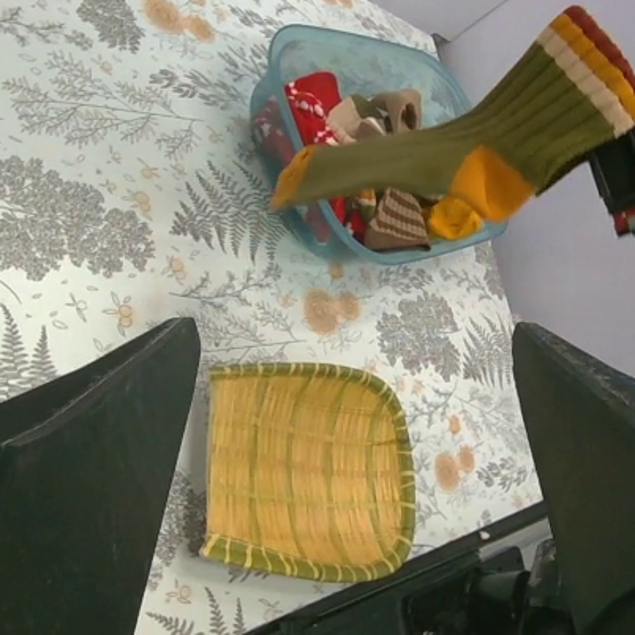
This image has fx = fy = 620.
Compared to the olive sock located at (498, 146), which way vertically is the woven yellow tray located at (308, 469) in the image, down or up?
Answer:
down
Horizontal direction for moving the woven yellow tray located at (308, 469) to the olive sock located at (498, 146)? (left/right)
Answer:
right
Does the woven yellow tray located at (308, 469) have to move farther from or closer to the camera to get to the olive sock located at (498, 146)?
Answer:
closer
